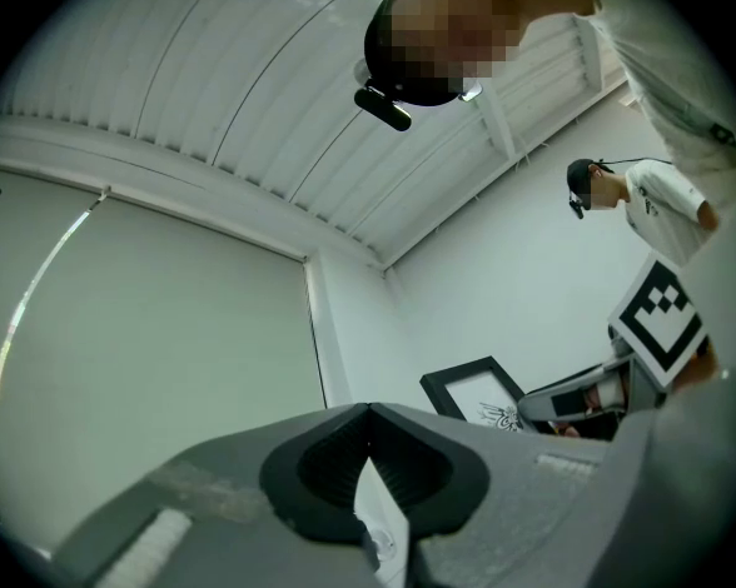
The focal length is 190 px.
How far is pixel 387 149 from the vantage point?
1.347 m

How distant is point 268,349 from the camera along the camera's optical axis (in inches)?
37.70

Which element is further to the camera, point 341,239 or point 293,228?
point 341,239

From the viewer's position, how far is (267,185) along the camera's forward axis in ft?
4.286

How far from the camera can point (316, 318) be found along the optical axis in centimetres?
129.9

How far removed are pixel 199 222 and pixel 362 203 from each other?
4.487 ft

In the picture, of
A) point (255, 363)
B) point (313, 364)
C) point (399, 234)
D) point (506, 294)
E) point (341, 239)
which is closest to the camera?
point (255, 363)

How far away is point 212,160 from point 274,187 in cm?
53.0

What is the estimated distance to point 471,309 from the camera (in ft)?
4.992

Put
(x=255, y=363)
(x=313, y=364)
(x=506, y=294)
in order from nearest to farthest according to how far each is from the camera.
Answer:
(x=255, y=363)
(x=313, y=364)
(x=506, y=294)

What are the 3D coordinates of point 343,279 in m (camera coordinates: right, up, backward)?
(-0.204, 0.122, -1.569)

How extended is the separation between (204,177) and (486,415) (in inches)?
69.14

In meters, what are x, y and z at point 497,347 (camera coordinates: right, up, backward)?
(1.024, -0.405, -1.290)

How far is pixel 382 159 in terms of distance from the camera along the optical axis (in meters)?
1.412

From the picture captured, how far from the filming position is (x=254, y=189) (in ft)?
4.071

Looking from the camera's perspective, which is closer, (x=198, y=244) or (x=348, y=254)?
(x=198, y=244)

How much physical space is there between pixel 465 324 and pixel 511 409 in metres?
1.556

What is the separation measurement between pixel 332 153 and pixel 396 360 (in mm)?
1696

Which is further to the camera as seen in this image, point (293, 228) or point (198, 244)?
point (293, 228)

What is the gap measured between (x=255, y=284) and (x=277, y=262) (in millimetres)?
335

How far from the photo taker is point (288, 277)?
4.675 feet

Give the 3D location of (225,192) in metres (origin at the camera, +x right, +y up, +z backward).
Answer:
(-1.000, 0.748, -1.067)

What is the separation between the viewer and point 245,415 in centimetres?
66.4
